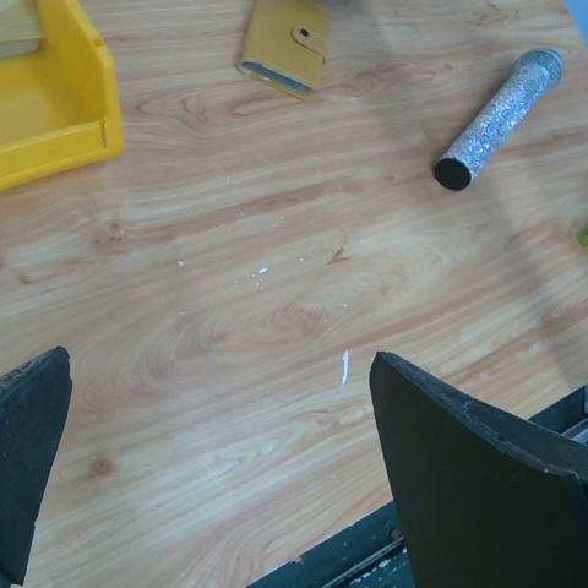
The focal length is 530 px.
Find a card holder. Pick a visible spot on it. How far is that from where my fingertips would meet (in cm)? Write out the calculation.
Where the fingertips would meet: at (220, 361), depth ~ 14.9 cm
Card holder: at (289, 27), depth ~ 50.0 cm
Forward = object depth - fingertip depth = 50.0 - 14.9 = 35.1 cm
Right of the fingertips ~ 6.3 cm
Down from the fingertips ~ -27.5 cm
Total distance = sqrt(forward**2 + right**2 + down**2) = sqrt(35.1**2 + 6.3**2 + (-27.5)**2) = 45.0 cm
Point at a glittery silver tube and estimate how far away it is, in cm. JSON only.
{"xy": [534, 79], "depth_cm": 56.6}
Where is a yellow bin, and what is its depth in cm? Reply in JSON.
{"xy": [22, 110], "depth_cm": 40.5}
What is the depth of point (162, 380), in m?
0.388
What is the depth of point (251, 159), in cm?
46.5
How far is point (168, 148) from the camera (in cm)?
44.1
